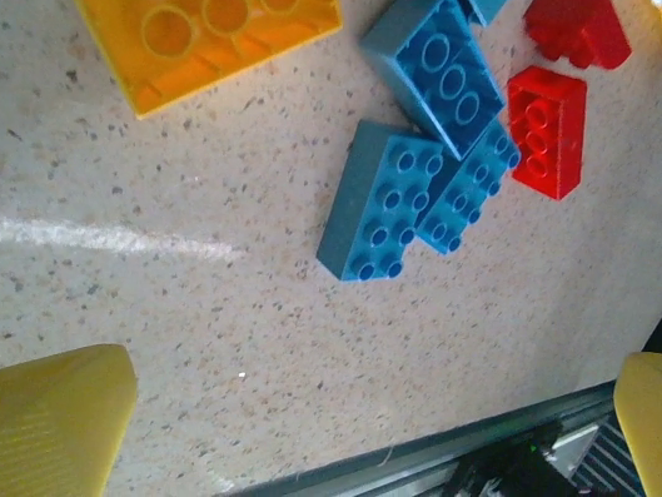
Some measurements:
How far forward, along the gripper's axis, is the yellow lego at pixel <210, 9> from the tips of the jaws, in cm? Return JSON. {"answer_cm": 6.3}
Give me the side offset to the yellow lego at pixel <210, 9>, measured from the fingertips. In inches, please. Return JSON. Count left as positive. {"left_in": 1.7}
